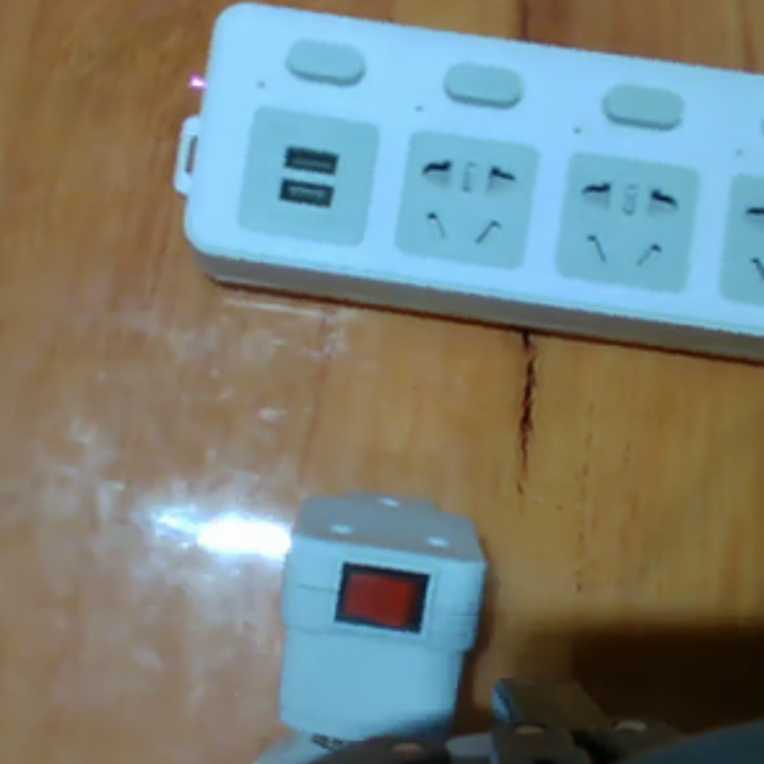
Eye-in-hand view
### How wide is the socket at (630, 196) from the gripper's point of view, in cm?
3.4 cm.

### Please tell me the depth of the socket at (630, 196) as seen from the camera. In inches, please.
12.0 in.

